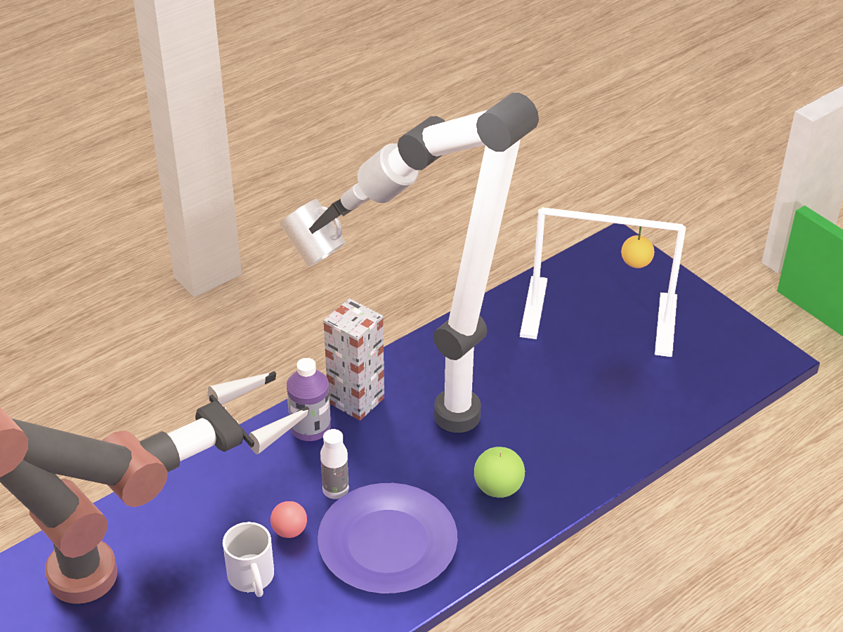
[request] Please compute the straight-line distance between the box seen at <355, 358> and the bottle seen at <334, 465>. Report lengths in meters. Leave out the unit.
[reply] 0.19
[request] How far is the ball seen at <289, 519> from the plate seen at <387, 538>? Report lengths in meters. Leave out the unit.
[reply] 0.16
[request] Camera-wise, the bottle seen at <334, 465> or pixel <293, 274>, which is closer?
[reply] bottle seen at <334, 465>
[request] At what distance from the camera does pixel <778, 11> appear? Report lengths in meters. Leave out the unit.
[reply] 4.76
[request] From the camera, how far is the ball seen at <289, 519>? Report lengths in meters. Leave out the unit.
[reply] 2.22
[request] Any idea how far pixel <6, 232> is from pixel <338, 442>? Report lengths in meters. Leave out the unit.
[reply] 1.97
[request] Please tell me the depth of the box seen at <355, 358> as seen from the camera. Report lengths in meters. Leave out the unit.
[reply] 2.35
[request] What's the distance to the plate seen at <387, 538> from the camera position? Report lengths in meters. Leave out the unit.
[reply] 2.25
